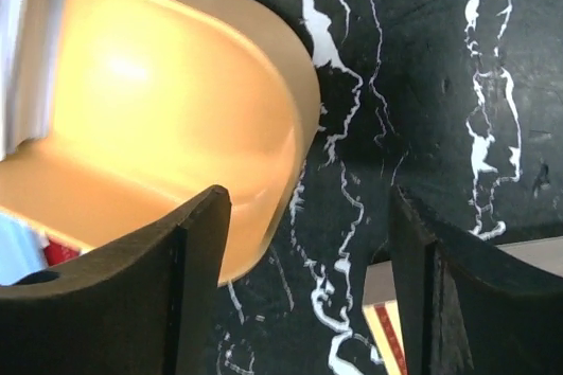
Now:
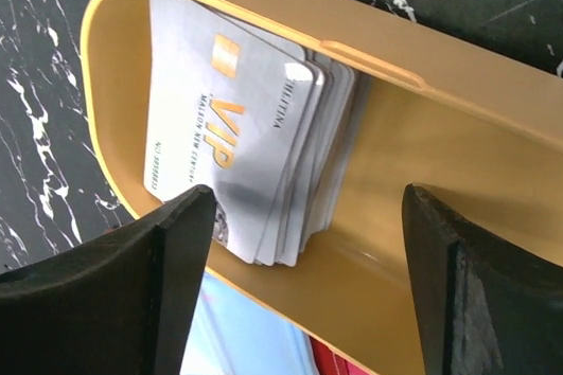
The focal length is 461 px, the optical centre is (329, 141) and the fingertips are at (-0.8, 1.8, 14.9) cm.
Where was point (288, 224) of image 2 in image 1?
out of view
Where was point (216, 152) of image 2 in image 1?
out of view
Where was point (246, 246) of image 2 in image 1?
out of view
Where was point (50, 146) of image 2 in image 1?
out of view
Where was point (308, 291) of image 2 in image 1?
[20, 184]
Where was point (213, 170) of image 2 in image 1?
out of view
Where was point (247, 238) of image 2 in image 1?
out of view
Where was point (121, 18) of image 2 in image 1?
out of view
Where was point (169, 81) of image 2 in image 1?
out of view
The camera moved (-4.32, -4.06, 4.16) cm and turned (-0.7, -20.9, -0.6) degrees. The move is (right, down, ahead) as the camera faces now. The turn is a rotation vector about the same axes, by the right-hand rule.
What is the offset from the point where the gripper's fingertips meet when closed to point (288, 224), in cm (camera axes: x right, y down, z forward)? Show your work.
Match in image 1: out of view, so can't triangulate
Estimated depth ~ 15.4 cm
Right of the camera = (x - centre x) * depth / focal length = (288 - 329) * 15.4 / 461 = -1.4 cm
Down from the camera = (y - centre y) * depth / focal length = (224 - 141) * 15.4 / 461 = 2.8 cm
Offset = (right, down, depth) - fingertips = (-1.4, 2.8, 15.4) - (-0.8, 1.8, 14.9) = (-0.6, 1.0, 0.5) cm
Between the fingers? maybe
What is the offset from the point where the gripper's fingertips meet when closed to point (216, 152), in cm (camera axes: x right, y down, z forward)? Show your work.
Match in image 1: out of view, so can't triangulate
Estimated depth ~ 15.0 cm
Right of the camera = (x - centre x) * depth / focal length = (216 - 329) * 15.0 / 461 = -3.7 cm
Down from the camera = (y - centre y) * depth / focal length = (152 - 141) * 15.0 / 461 = 0.4 cm
Offset = (right, down, depth) - fingertips = (-3.7, 0.4, 15.0) - (-0.8, 1.8, 14.9) = (-2.9, -1.4, 0.1) cm
Between the fingers? maybe
